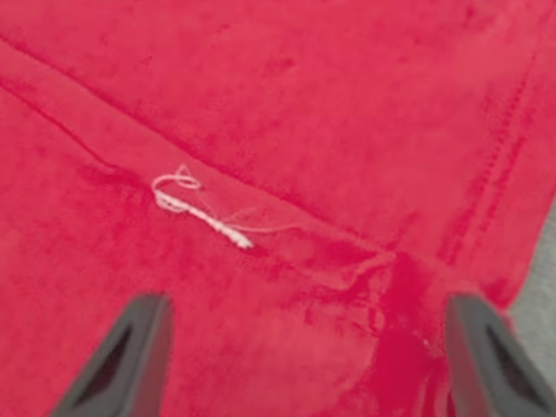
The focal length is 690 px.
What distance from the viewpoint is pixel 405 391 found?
5.88 inches

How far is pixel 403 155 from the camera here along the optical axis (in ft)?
0.572

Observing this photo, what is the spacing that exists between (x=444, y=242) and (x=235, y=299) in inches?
2.02

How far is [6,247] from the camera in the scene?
16.3cm

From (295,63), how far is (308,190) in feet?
0.120

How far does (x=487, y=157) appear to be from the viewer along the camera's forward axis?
17.4cm

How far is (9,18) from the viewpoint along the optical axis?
0.614 feet

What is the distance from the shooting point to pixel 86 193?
0.168 meters

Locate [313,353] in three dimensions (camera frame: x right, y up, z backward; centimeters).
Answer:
(0.8, -3.3, -15.3)

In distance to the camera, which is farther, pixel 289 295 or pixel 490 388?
pixel 289 295

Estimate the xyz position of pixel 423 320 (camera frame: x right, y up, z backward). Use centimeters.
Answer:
(3.3, -2.6, -15.5)

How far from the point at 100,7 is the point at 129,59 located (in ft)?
0.062

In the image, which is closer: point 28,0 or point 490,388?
point 490,388

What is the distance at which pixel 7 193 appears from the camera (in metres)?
0.168

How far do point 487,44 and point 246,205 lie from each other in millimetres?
81

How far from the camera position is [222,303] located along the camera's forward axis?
15.8 centimetres

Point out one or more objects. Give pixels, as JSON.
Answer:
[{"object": "white thread", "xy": [197, 207]}]

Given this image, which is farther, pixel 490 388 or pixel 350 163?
pixel 350 163
